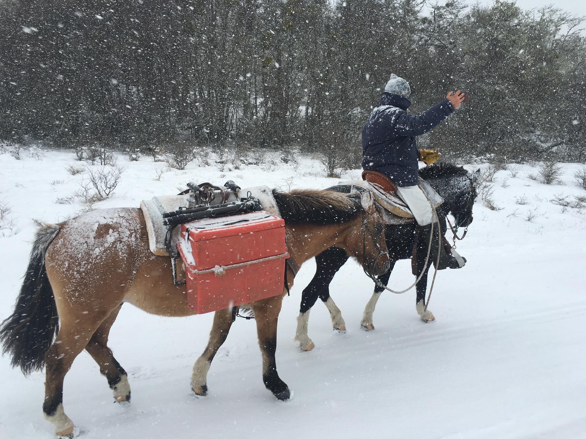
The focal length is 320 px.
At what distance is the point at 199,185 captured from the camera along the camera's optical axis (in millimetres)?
2379

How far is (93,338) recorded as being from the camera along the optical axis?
2.43 m

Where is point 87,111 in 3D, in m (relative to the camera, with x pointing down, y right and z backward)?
(-3.60, -6.84, -10.51)

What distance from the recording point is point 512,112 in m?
14.3

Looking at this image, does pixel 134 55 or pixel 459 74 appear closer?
pixel 134 55

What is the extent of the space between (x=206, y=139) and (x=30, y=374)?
10812 millimetres

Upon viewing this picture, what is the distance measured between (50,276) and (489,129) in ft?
55.0

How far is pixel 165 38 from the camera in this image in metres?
11.7

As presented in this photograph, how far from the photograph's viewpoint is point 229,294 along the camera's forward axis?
201cm

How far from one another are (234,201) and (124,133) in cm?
1020

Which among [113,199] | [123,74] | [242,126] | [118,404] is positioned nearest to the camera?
[118,404]

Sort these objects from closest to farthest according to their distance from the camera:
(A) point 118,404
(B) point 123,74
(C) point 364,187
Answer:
(A) point 118,404 < (C) point 364,187 < (B) point 123,74

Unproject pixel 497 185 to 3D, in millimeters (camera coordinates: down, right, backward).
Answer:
(-1034, 6164, -9531)

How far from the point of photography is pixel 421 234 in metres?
3.49

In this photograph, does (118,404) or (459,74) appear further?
(459,74)

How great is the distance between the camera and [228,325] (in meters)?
2.73

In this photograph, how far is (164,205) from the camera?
7.21ft

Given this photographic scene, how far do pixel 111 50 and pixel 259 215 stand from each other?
12.4m

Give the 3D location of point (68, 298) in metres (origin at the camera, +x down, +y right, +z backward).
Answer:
(0.49, -1.39, -1.95)

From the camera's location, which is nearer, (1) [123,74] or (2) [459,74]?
(1) [123,74]

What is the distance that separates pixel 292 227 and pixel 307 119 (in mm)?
11587

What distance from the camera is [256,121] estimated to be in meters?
13.0

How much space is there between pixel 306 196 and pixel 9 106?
463 inches
